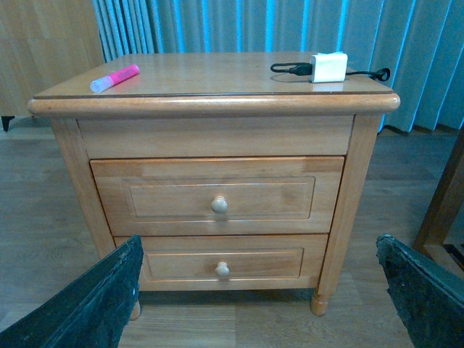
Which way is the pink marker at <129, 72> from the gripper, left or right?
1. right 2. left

2

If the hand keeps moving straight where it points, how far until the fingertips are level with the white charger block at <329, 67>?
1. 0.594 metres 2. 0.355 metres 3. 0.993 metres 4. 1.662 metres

2

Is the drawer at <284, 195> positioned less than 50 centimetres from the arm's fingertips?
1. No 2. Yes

2

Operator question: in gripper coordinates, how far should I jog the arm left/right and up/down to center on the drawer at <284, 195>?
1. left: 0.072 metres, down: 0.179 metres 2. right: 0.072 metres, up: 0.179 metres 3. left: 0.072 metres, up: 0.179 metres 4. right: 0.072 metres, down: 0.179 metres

4

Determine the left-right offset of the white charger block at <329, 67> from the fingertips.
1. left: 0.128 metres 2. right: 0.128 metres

2

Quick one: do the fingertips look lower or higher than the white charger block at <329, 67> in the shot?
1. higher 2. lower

2

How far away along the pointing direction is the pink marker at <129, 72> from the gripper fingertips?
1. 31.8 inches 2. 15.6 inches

2

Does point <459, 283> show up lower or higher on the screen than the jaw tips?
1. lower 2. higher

1

